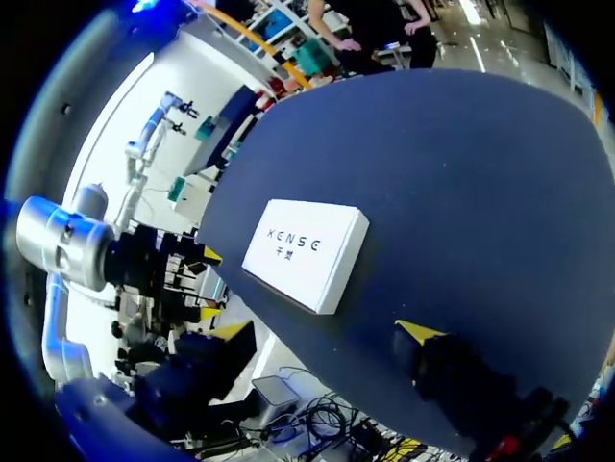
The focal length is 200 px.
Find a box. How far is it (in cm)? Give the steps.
Position in the image: (306, 251)
Opposite edges: (285, 294), (323, 203)
Size in the image = √((323 − 285)² + (294 − 203)²) = 99 px
Physical size ≈ 14.6 cm
Depth = focal length × physical size / size in the image = 200 × 14.6 / 99 = 29.5 cm
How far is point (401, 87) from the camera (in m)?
0.34
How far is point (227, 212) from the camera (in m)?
0.59
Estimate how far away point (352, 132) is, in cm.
37.3
